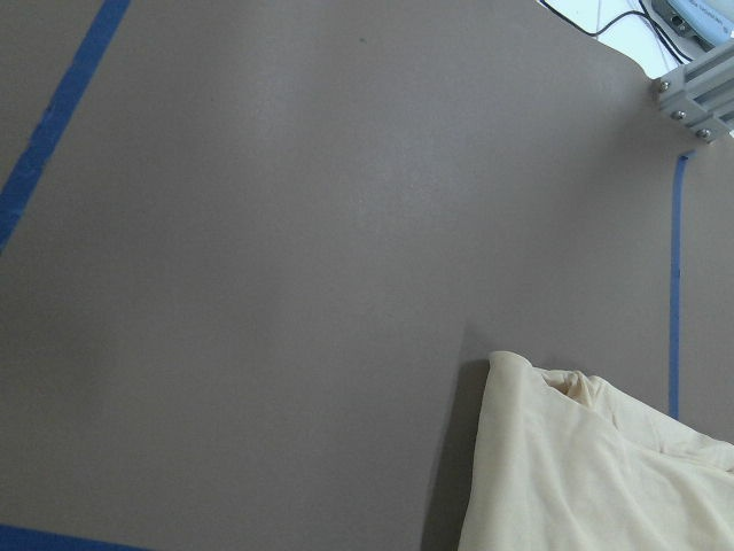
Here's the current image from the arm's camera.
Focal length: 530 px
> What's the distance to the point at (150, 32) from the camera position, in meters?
0.255 meters
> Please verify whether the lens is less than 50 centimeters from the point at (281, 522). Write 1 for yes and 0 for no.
1
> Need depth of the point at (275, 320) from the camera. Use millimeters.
250 millimeters
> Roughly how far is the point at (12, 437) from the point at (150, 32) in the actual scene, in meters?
0.188 meters
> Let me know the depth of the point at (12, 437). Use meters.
0.195 meters
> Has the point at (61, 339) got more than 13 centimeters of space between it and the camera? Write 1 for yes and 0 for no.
1
